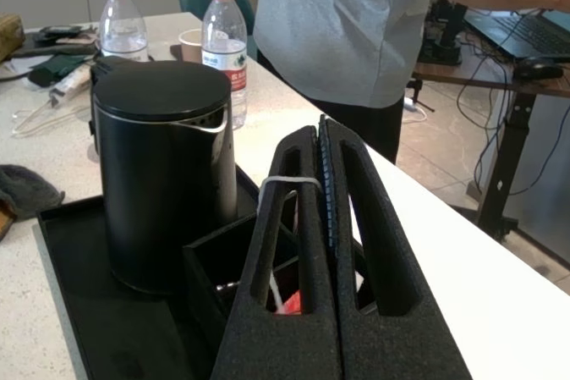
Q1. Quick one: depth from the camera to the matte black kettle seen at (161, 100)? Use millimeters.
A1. 448 millimeters

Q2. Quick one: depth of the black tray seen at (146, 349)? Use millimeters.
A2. 460 millimeters

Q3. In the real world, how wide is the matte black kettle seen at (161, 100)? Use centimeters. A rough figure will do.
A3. 12 centimeters

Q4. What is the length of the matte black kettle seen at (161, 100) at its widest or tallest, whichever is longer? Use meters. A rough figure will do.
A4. 0.21 meters

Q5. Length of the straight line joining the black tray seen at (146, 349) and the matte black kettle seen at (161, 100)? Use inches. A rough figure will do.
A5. 8 inches

